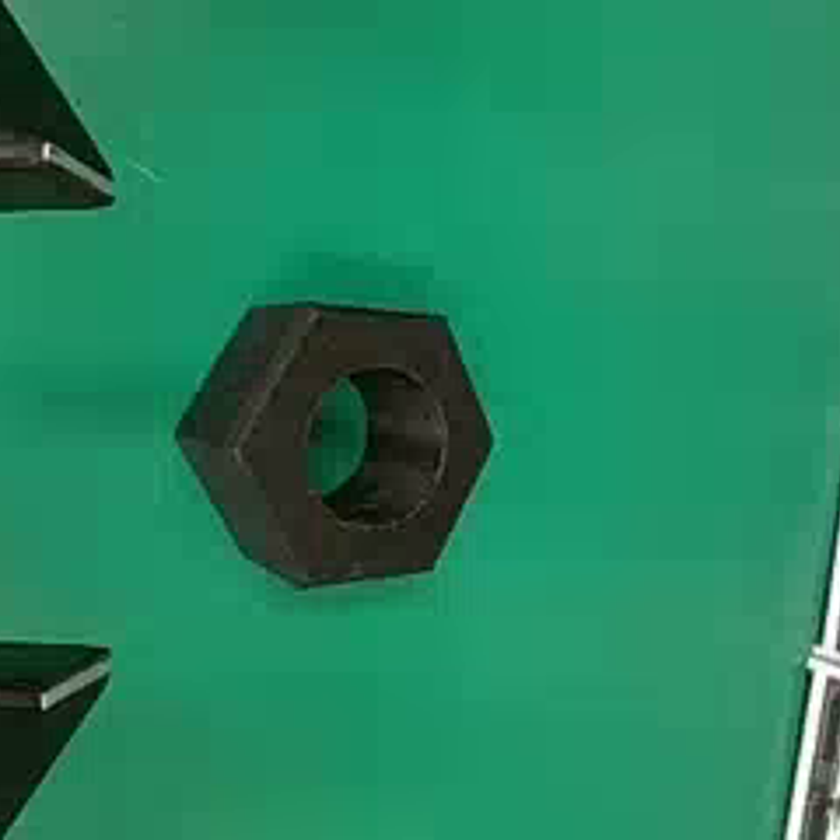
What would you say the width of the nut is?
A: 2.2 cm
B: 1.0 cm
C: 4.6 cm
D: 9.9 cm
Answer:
D: 9.9 cm
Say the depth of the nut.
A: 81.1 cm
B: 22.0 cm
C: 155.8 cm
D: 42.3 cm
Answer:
B: 22.0 cm
